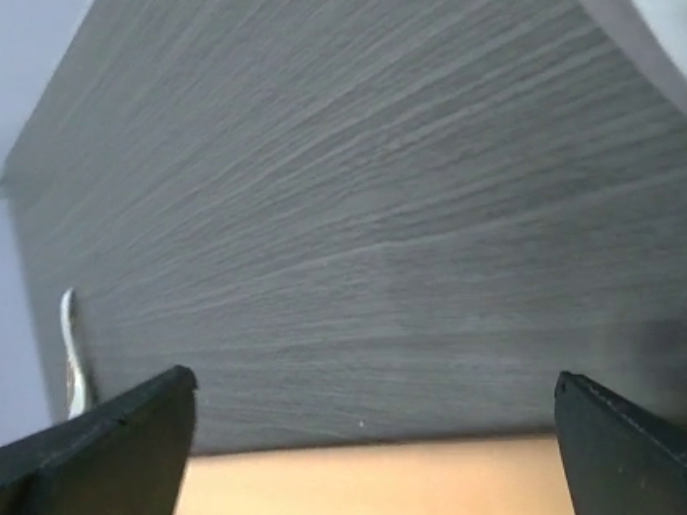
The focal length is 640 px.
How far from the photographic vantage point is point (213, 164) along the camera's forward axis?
32.1cm

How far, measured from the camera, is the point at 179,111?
347mm

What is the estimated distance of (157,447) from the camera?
0.406ft

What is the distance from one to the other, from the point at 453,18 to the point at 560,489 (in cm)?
13.5

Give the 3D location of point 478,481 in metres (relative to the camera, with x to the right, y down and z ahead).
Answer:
(0.043, 0.071, 0.196)

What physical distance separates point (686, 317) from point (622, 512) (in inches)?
2.14

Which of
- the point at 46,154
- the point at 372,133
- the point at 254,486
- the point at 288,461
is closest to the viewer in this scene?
the point at 372,133

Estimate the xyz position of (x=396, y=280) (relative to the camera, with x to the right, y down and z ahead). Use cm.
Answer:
(1.8, 0.8, 21.8)

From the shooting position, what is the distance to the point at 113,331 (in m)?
0.51

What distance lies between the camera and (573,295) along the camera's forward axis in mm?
160

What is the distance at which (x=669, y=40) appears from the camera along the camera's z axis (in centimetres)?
12.4

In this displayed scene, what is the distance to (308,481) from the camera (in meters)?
0.29

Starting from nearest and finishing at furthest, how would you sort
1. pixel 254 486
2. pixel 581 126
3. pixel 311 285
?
pixel 581 126 < pixel 311 285 < pixel 254 486

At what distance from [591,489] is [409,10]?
0.15 m

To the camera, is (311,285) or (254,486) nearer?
(311,285)

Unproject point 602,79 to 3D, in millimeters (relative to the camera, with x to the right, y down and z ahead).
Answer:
(60, -41, 147)

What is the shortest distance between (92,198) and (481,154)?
0.40m

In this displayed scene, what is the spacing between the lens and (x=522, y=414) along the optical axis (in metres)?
0.18

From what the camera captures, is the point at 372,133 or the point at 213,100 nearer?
the point at 372,133

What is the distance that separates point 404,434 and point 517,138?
4.39 inches

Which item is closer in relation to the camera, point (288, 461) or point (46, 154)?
point (288, 461)

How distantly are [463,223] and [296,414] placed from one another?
0.456 feet

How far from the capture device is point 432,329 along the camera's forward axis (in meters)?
0.21
